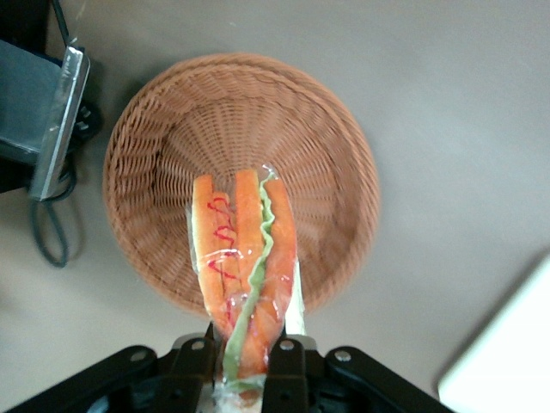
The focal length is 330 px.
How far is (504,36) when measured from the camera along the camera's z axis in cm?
33.2

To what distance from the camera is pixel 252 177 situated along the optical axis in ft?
0.548

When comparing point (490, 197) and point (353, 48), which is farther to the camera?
point (490, 197)

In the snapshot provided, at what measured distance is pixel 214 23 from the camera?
0.354 m

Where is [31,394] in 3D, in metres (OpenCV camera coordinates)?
(-0.401, 0.298, 0.542)

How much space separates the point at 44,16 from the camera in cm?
36.5

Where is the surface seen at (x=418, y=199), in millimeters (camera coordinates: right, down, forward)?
(164, -14, 388)

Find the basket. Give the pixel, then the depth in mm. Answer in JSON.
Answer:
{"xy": [173, 155], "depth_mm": 386}

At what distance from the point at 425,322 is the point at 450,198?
16.8cm

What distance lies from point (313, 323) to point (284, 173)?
0.211 metres

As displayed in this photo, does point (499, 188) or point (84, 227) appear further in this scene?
point (84, 227)

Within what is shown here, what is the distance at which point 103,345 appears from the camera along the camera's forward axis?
19.60 inches

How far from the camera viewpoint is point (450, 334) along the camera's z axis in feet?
1.430

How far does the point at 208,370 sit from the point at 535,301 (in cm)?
46.3

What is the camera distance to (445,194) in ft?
1.258

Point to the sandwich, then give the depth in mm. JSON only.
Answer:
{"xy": [245, 259], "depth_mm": 138}

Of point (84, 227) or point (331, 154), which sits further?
point (84, 227)

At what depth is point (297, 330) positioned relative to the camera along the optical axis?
0.475 ft

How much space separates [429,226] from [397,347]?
17.5 cm
